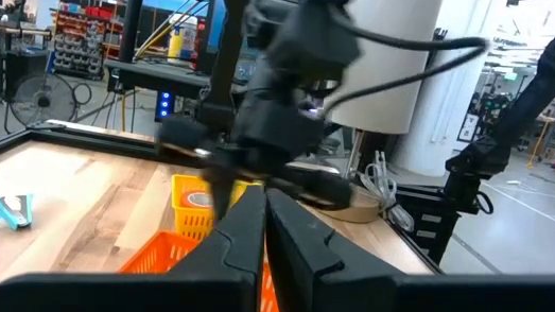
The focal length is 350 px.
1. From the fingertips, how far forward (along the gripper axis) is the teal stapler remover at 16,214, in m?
0.27
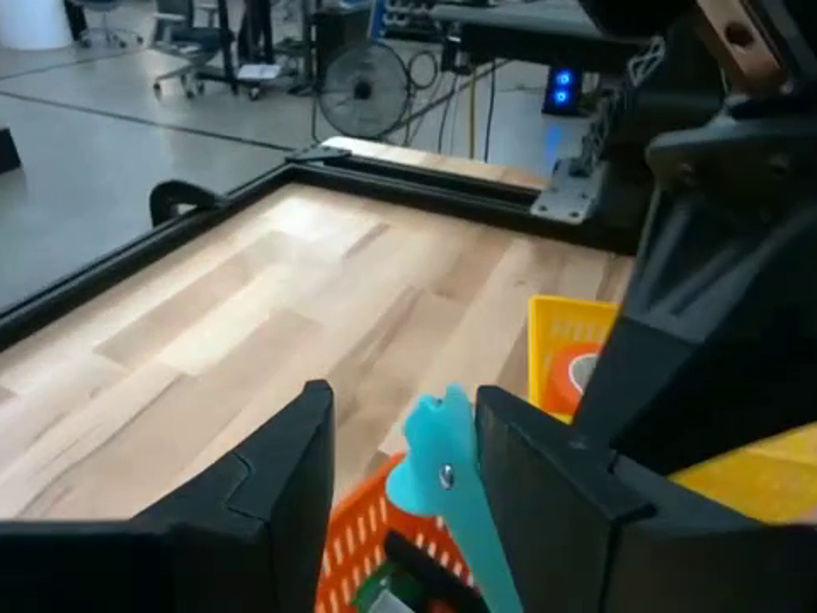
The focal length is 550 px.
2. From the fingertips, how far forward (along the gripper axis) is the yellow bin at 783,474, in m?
0.11
